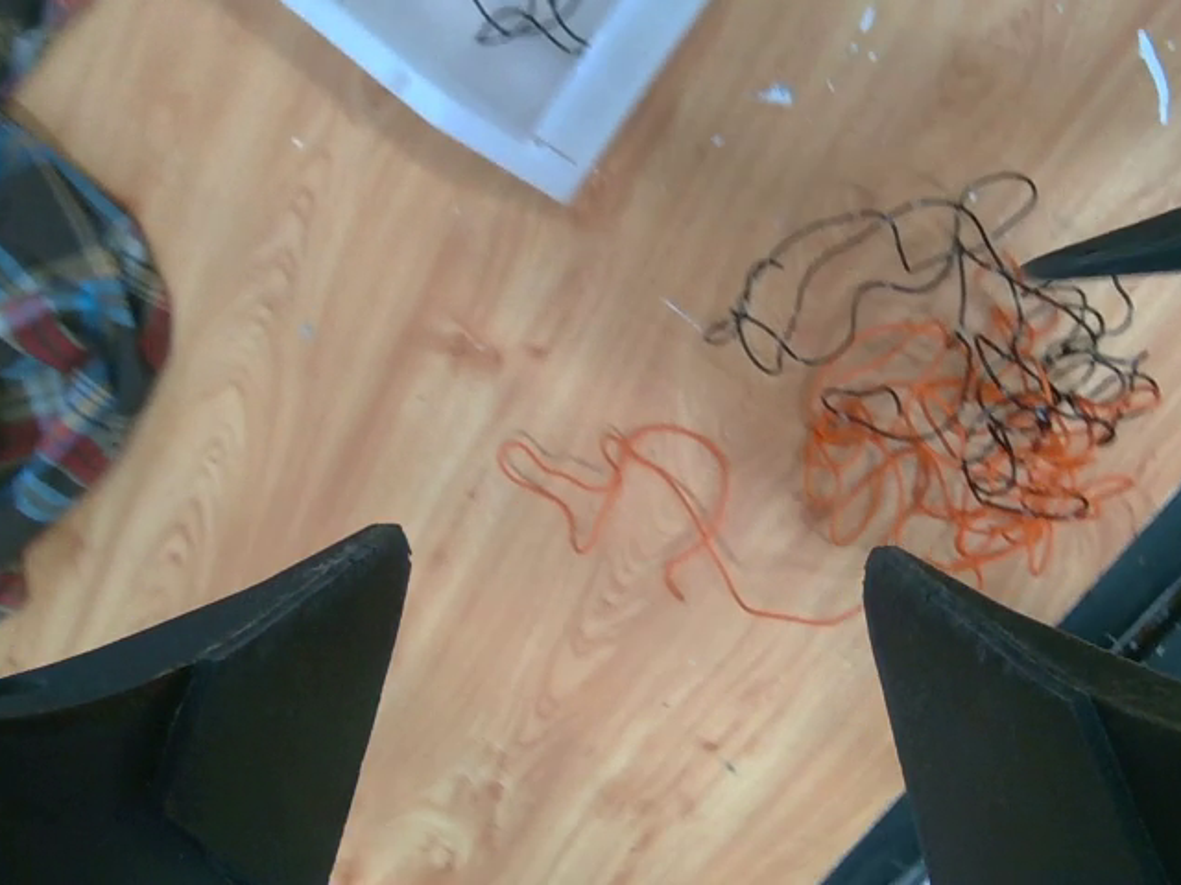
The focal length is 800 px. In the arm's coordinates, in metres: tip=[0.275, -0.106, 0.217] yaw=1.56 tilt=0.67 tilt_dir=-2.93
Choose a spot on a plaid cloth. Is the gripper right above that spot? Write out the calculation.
Plaid cloth: at (4, 327)
Going straight down, the gripper lands at: (724, 393)
Error right in the picture ≈ -0.327 m
Error up in the picture ≈ 0.023 m
Picture right, in the arm's axes = (cos(yaw), sin(yaw)) = (cos(1.56), sin(1.56)) = (0.011, 1.000)
Picture up, in the arm's axes = (-sin(yaw), cos(yaw)) = (-1.000, 0.011)
Move = error right × picture right + error up × picture up = -0.327 × (0.011, 1.000) + 0.023 × (-1.000, 0.011) = (-0.027, -0.327) m
New position = tip + move = (0.275, -0.106) + (-0.027, -0.327) = (0.248, -0.433) m
Distance to move = √((-0.027)² + (-0.327)²) = 0.328 m
Lined up (within 0.02 m)? 0.328 ≥ 0.02, so no
